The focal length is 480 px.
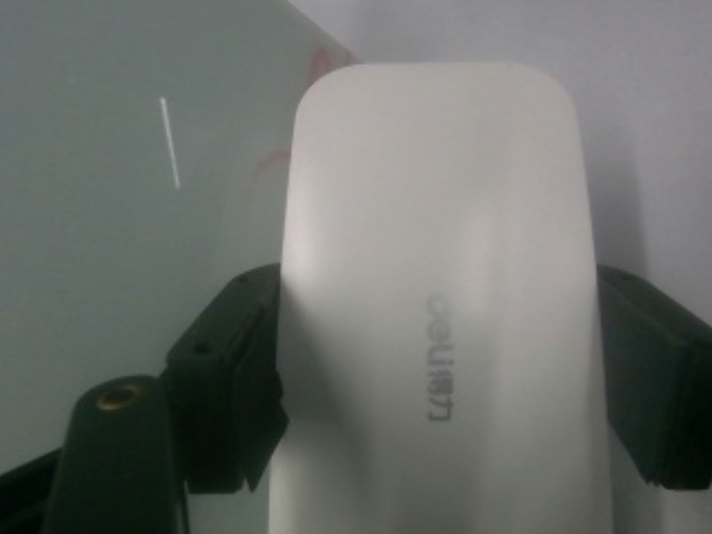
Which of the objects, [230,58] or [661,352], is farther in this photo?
[230,58]

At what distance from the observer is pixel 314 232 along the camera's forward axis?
87 mm

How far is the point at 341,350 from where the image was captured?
0.08 metres

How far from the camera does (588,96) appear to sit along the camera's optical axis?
0.16 metres

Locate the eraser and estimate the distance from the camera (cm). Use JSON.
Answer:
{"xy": [437, 323], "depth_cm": 8.0}

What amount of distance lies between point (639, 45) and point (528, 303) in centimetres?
13.3

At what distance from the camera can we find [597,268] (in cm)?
8.4

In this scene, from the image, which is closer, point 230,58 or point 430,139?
point 430,139

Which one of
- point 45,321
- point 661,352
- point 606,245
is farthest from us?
point 606,245

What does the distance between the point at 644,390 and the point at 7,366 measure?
9.8 cm

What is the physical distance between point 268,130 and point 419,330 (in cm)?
6.7

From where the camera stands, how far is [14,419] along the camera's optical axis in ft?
0.25

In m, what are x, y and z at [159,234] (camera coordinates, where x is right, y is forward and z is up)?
(-0.039, 0.098, 0.006)

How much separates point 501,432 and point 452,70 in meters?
0.07

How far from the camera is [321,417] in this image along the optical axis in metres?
0.08

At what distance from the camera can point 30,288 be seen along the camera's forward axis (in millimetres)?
83

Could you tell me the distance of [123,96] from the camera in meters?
0.10

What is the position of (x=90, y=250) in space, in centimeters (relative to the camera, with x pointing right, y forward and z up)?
(-4.8, 9.0, 0.3)
